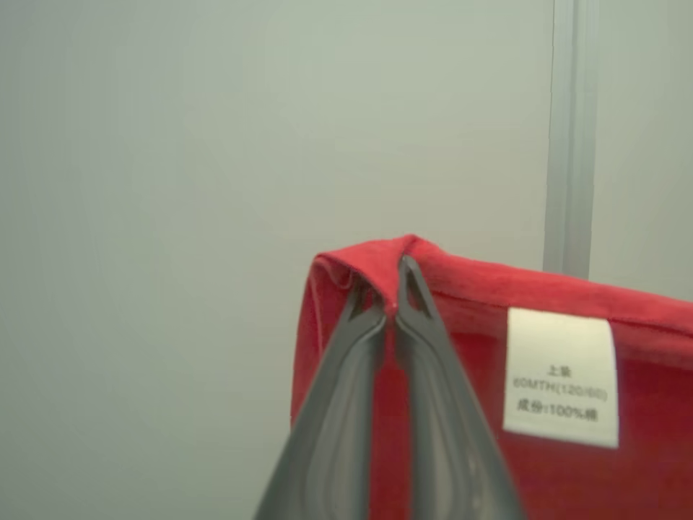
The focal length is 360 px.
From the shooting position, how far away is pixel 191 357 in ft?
1.299

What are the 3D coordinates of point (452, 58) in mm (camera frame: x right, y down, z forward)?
(116, -221, 370)

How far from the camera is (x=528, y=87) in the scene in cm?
37.1

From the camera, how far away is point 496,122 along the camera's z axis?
14.74 inches

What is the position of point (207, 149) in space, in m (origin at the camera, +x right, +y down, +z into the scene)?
(-0.145, -0.117, 0.384)

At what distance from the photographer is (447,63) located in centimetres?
37.1

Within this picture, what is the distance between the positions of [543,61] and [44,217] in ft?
1.847

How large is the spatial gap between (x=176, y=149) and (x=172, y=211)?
65mm

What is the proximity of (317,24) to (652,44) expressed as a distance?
15.27 inches

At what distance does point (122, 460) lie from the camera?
0.400 m

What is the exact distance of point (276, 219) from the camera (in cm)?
38.7

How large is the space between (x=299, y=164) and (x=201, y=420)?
0.297m

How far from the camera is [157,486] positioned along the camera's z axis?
404 mm

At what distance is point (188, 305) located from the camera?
1.285 feet

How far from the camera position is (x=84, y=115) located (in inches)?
15.01

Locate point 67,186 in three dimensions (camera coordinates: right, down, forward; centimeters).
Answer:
(-28.9, -7.6, 38.5)

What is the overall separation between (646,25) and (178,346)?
642mm

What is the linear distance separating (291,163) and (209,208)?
0.098 metres
